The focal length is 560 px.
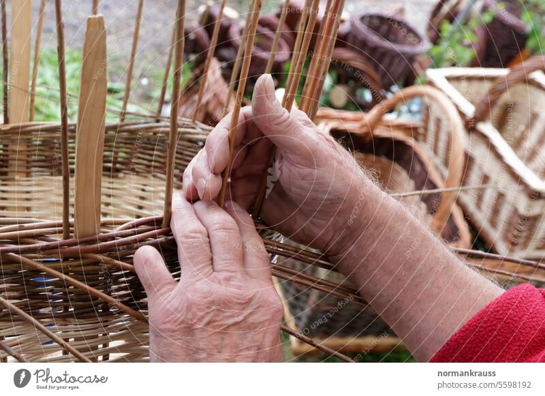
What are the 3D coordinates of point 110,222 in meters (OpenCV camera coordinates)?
(-0.11, 0.02, 0.38)

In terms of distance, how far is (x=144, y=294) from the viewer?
39 cm

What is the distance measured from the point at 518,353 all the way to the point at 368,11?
4.70ft

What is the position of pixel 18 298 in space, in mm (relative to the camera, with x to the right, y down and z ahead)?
(-157, 62, 349)

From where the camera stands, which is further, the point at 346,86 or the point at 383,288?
the point at 346,86

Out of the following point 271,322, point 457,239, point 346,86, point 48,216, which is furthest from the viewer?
point 346,86

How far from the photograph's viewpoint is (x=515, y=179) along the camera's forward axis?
34.7 inches

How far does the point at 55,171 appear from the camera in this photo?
0.64m

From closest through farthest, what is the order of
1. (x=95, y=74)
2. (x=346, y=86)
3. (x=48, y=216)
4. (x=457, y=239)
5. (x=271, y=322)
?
(x=95, y=74)
(x=271, y=322)
(x=48, y=216)
(x=457, y=239)
(x=346, y=86)

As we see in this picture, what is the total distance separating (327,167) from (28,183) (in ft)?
1.26

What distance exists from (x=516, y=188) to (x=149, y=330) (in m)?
0.68

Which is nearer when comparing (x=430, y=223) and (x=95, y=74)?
(x=95, y=74)

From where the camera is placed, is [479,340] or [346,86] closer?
[479,340]

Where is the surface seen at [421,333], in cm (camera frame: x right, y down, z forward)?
(12, 11, 45)

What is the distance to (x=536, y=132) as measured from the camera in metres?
0.98

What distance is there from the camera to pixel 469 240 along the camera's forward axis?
2.81ft

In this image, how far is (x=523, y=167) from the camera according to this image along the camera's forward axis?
88 cm

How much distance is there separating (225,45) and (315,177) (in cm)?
115

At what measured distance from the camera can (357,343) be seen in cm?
88

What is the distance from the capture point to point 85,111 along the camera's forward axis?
0.32m

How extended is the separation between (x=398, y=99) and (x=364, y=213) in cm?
56

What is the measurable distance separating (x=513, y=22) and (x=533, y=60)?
0.60 m

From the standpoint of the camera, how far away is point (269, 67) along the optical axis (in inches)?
17.3
